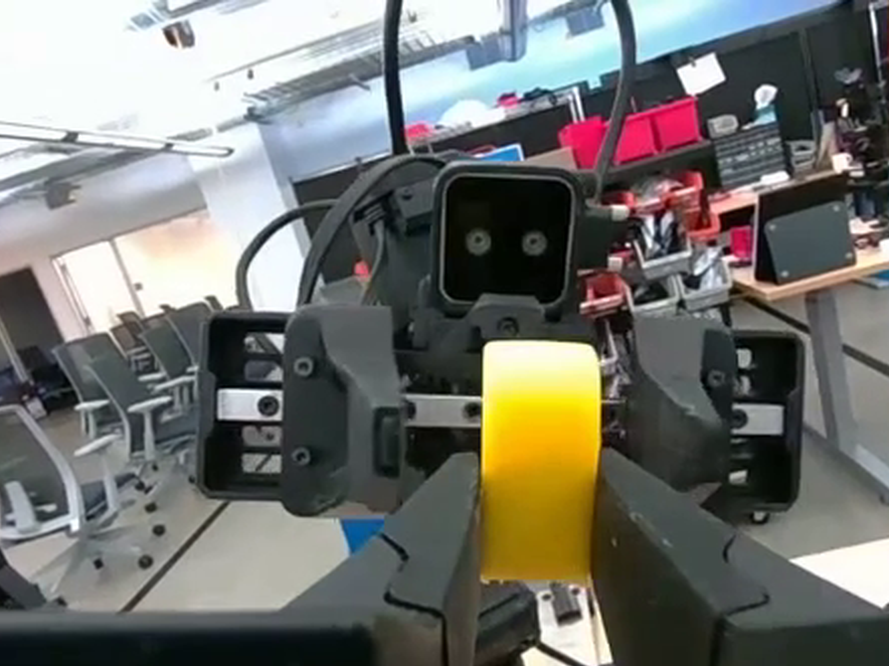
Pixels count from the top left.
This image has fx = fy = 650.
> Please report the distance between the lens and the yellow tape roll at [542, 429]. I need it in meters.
Roughly 0.094 meters
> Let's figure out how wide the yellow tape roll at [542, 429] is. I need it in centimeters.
Roughly 1.7 centimeters
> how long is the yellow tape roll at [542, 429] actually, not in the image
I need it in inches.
Roughly 1.4 inches
